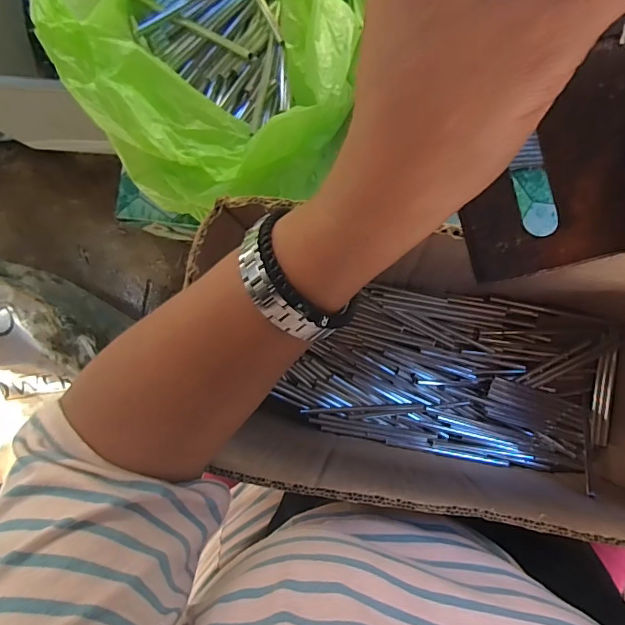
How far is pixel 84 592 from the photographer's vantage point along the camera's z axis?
17.9 centimetres

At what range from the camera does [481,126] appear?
0.425 ft

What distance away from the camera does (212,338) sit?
195 millimetres

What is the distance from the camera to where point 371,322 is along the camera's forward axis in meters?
0.481

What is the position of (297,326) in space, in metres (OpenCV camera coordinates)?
(-0.006, 0.007, 0.186)

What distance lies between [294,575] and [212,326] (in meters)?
0.143

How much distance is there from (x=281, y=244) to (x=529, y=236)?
100 millimetres

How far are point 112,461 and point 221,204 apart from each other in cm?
16.3

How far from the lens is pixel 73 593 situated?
17.7 centimetres

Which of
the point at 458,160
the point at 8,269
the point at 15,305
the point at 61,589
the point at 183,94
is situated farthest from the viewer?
the point at 8,269

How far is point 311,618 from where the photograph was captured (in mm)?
206

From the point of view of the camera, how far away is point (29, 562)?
183mm

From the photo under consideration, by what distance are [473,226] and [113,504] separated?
207 millimetres

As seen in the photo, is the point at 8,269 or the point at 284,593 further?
the point at 8,269

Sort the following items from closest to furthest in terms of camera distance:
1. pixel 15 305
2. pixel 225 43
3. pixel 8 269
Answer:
1. pixel 225 43
2. pixel 15 305
3. pixel 8 269

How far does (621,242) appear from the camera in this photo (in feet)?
0.577

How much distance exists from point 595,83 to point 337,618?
256 mm

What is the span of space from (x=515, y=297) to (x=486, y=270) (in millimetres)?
305

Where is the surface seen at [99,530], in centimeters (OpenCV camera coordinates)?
(-9.8, 10.2, 20.1)

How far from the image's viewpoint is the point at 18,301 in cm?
72.8

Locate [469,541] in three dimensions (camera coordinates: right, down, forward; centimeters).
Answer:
(11.0, 16.2, 30.1)

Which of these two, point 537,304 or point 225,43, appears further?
point 537,304
